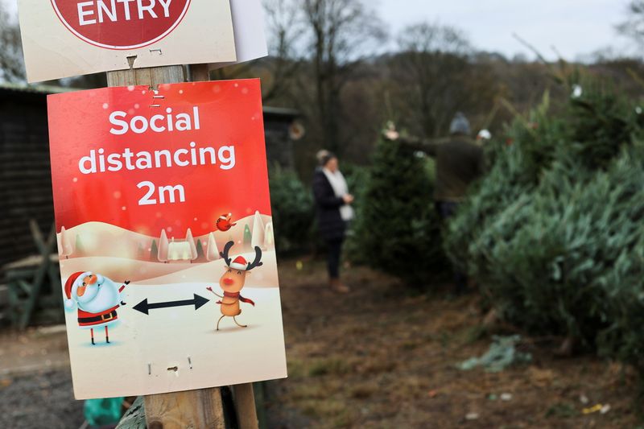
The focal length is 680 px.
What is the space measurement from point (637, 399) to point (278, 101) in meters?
25.7

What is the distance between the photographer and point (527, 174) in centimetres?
660

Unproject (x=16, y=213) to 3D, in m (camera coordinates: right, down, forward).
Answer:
(-4.72, -0.01, 10.44)

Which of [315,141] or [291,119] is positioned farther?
[315,141]

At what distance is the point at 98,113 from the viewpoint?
1.58m

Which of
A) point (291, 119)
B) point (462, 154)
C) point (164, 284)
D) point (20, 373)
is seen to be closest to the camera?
point (164, 284)

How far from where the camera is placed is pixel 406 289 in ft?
28.7

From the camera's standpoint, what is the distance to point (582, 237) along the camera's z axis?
475cm

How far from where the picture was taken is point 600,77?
621 cm

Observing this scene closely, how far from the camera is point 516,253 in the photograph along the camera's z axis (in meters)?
5.11

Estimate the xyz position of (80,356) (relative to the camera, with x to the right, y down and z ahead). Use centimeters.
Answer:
(-57, 34, 160)

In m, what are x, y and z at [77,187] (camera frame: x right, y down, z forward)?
(-0.57, -0.06, 1.59)

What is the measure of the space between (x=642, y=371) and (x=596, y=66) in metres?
4.74

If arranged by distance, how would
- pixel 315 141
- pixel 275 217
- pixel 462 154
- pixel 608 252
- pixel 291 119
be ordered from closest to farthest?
pixel 608 252 → pixel 462 154 → pixel 275 217 → pixel 291 119 → pixel 315 141

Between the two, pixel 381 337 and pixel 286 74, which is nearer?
pixel 381 337

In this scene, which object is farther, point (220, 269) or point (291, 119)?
point (291, 119)

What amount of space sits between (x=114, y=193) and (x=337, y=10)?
2869 cm

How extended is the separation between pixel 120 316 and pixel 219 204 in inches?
13.9

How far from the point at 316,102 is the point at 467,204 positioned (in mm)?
23736

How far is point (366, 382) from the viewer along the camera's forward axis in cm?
529

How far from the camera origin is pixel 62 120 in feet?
5.21

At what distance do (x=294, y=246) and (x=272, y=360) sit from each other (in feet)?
38.7

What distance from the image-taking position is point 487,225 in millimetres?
5973
